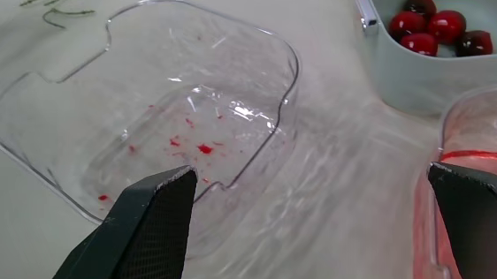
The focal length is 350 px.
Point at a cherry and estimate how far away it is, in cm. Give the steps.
Position in the image: (447, 24)
Edges: (435, 14), (459, 37)
Apparent size = √((459 − 435)² + (37 − 14)²) = 33 px
Actual size ≈ 2.9 cm
Distance = focal length × actual size ÷ apparent size = 350 × 2.9 ÷ 33 = 30.8 cm
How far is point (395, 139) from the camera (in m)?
0.255
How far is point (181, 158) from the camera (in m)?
0.257
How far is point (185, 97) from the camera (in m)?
0.290
